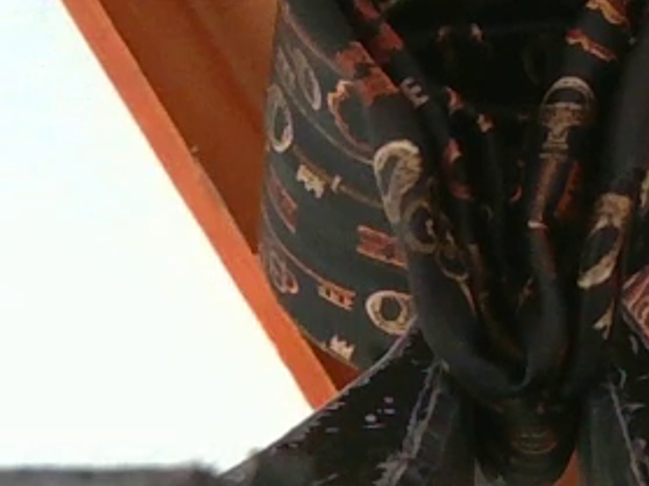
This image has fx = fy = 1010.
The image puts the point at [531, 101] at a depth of 130 mm.
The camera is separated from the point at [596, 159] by 111 mm.
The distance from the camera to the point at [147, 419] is 263 mm.
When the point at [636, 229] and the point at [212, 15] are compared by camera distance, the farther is the point at [212, 15].
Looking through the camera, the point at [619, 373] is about 102 mm away.
